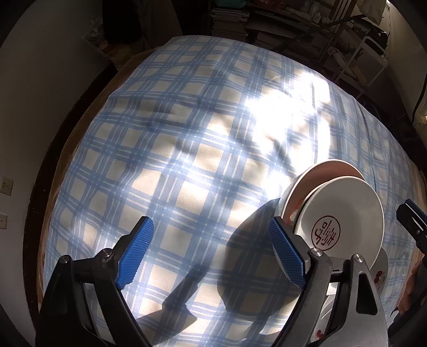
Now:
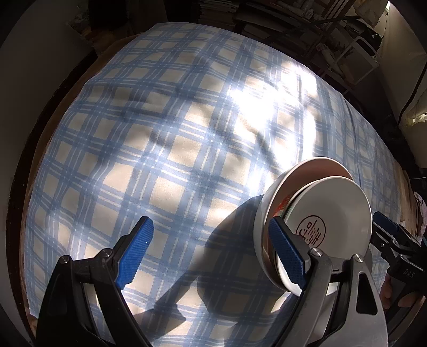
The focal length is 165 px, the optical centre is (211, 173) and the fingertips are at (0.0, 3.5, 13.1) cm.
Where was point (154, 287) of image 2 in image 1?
[175, 284]
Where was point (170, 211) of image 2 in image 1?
[195, 213]
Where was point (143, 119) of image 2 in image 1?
[169, 129]
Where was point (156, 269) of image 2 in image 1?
[179, 267]
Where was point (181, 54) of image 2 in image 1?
[200, 67]
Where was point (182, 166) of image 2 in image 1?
[206, 172]
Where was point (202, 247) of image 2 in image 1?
[224, 246]
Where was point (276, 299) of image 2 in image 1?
[293, 299]
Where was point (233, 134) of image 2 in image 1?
[252, 142]
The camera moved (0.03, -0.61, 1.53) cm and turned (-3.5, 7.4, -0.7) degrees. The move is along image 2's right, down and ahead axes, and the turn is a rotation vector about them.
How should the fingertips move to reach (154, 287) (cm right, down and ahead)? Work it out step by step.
Match in image 1: (175, 284)
Lens distortion: too large to triangulate
Depth by eye: about 13.6 cm
Right of the camera: about -6.0 cm
Down from the camera: about 11.9 cm
From the fingertips = (right, down, depth) - fingertips = (-6.0, 11.9, 13.6) - (0.0, 3.5, 13.1) = (-6.0, 8.4, 0.5) cm
If I closed now, would that point be between the fingertips? no
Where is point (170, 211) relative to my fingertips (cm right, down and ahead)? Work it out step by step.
Match in image 1: (195, 213)
Lens distortion: small
Without the rotation = (195, 213) rotated by (3.5, -7.4, 0.7) degrees = (173, 203)
Parallax in y = 203 - 211 = -8 px, too small to triangulate
Depth by eye: about 15.5 cm
Right of the camera: about -4.0 cm
Down from the camera: about 3.7 cm
From the fingertips = (right, down, depth) - fingertips = (-4.0, 3.7, 15.5) - (0.0, 3.5, 13.1) = (-4.0, 0.2, 2.4) cm
If I closed now, would that point be between the fingertips? no
